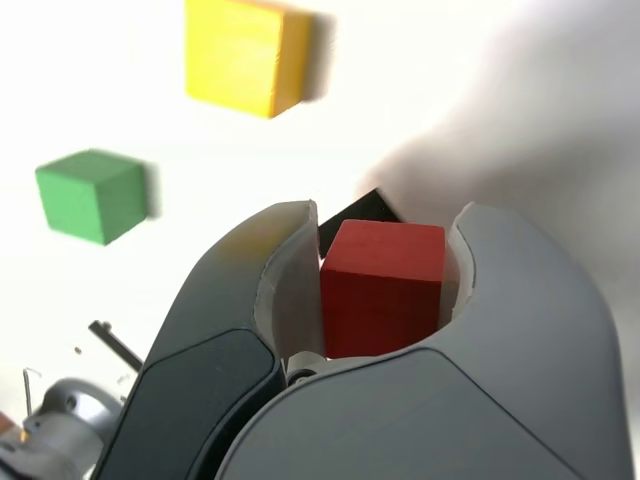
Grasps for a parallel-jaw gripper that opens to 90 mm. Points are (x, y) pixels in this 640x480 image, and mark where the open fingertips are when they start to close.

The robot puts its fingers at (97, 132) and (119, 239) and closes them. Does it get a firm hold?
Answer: Yes

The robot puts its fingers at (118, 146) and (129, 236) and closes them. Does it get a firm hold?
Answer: Yes

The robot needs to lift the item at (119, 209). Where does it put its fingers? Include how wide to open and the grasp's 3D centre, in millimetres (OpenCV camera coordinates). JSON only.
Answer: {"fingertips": [[70, 129], [156, 232]], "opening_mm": 77, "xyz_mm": [-125, -36, 240]}

